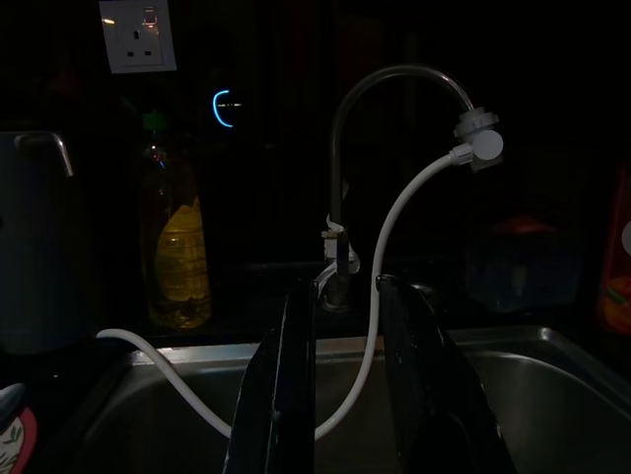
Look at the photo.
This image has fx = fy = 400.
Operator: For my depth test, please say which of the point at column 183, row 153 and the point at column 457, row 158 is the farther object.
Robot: the point at column 183, row 153
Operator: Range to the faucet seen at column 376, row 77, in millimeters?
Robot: 439 mm
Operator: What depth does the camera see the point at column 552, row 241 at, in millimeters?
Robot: 496 mm
